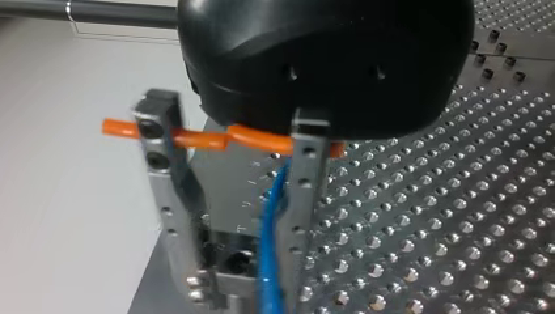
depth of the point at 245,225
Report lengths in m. 0.254 m
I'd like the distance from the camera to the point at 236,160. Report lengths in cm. 29.8 cm
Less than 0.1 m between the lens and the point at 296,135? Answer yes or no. yes
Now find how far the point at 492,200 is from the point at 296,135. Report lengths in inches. 10.2 in
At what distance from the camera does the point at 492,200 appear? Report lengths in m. 0.275 m
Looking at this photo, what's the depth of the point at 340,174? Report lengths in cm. 29.5 cm
